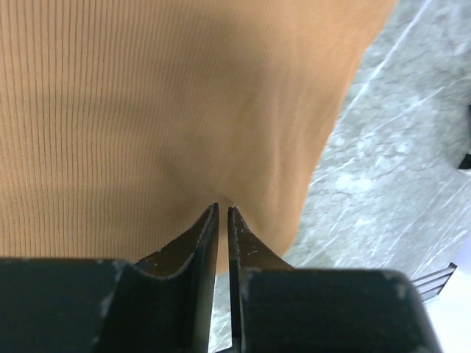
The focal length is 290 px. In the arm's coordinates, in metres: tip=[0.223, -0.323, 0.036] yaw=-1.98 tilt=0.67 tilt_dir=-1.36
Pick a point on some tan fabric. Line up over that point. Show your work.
Tan fabric: pixel (149, 112)
Going straight down, the gripper lands at: (213, 202)
Error right in the picture ≈ -0.028 m
Error up in the picture ≈ 0.054 m
Picture right, in the arm's axes = (cos(yaw), sin(yaw)) = (cos(-1.98), sin(-1.98)) = (-0.398, -0.917)
Picture up, in the arm's axes = (-sin(yaw), cos(yaw)) = (0.917, -0.398)
Move = error right × picture right + error up × picture up = -0.028 × (-0.398, -0.917) + 0.054 × (0.917, -0.398) = (0.061, 0.004) m
New position = tip + move = (0.223, -0.323) + (0.061, 0.004) = (0.284, -0.319) m
Distance to move = √(0.061² + 0.004²) = 0.061 m
Already lined up (within 0.02 m)? 0.061 ≥ 0.02, so no
